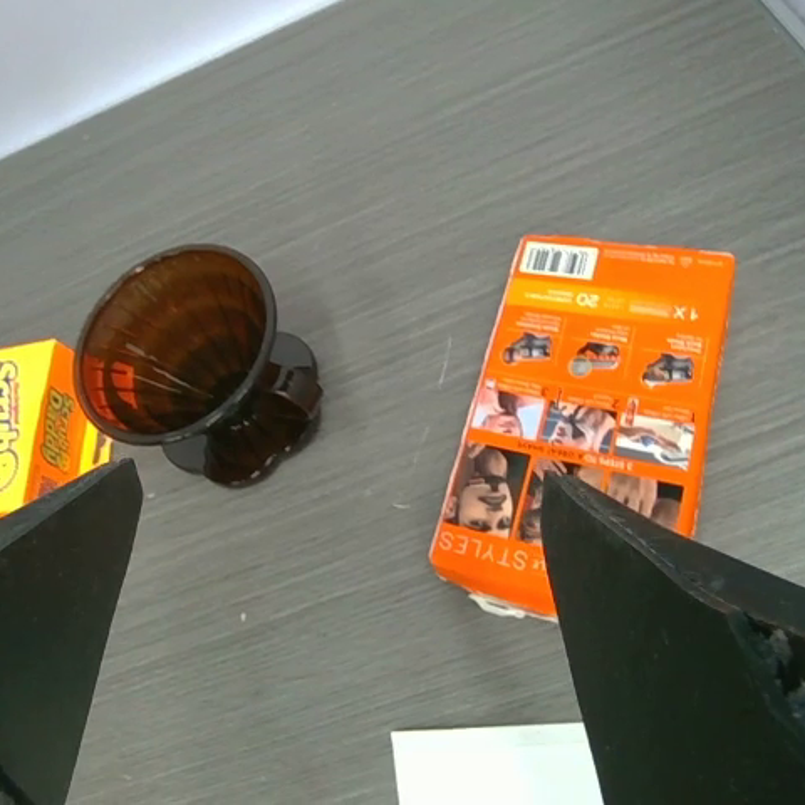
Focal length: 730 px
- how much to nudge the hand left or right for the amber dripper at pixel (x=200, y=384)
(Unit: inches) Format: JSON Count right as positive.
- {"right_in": -3.1}
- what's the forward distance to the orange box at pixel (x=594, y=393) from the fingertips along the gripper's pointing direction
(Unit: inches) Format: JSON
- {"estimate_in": 5.1}
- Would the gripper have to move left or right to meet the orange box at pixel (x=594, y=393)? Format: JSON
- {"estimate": "right"}
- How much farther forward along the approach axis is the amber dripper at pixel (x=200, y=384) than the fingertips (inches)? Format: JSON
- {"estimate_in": 7.1}
